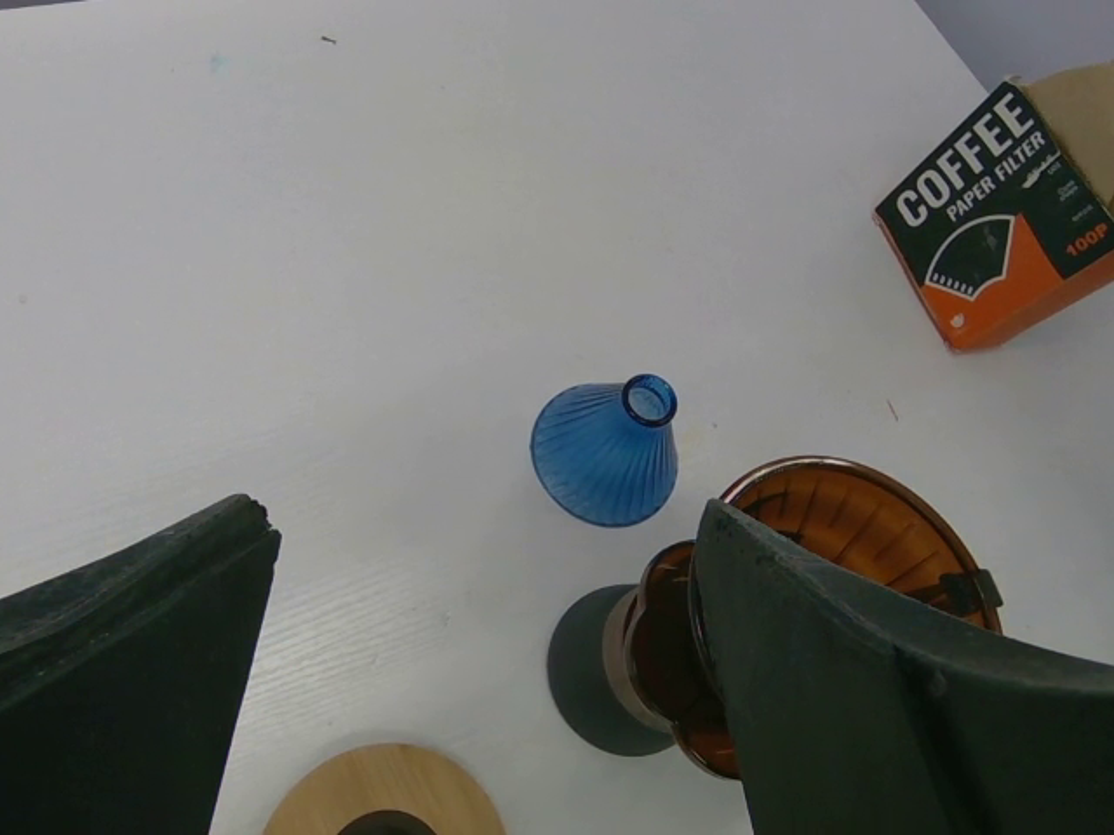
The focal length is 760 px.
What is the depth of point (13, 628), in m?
0.081
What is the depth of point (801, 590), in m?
0.095
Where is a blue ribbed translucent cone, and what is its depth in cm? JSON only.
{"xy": [604, 453], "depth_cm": 42.8}
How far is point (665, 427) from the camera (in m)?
0.411
